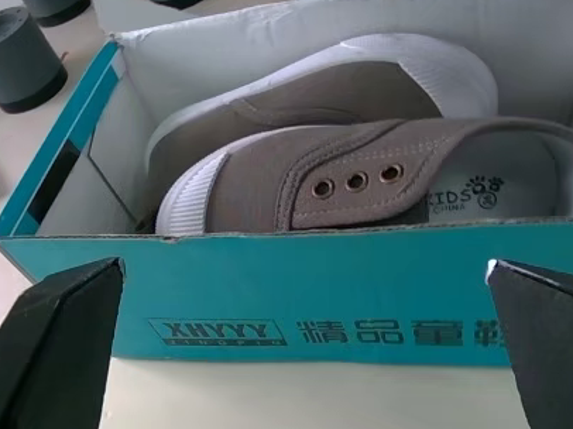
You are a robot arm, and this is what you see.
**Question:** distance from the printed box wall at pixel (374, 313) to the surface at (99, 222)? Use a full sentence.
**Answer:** A string stretched from the printed box wall at pixel (374, 313) to the surface at (99, 222) would measure 11.5 cm.

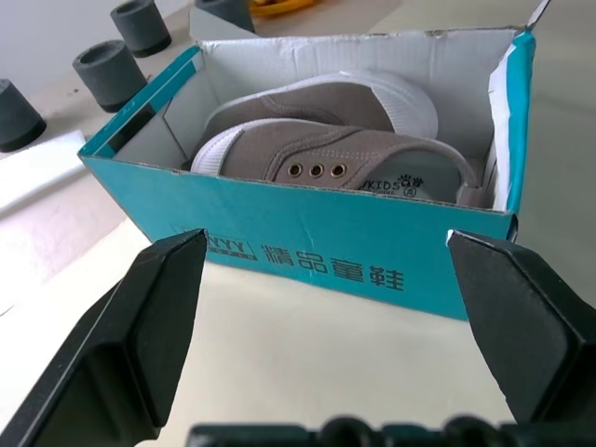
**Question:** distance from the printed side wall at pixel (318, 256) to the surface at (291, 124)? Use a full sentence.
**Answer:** A string stretched from the printed side wall at pixel (318, 256) to the surface at (291, 124) would measure 6.9 cm.

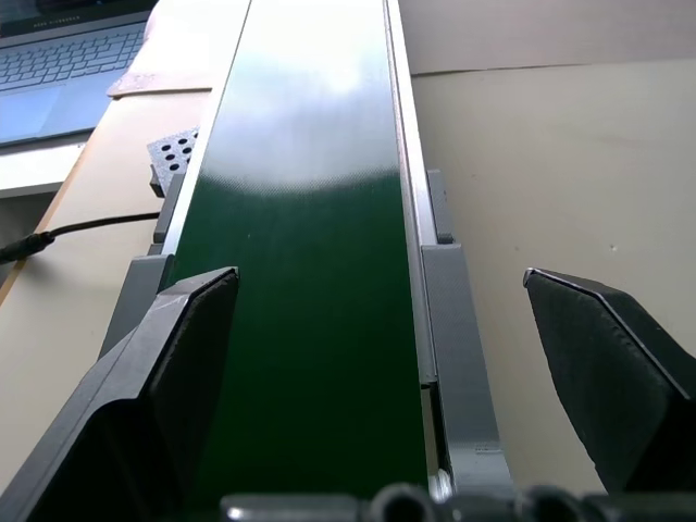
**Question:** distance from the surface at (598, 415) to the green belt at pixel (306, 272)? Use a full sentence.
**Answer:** A string stretched from the surface at (598, 415) to the green belt at pixel (306, 272) would measure 8.8 cm.

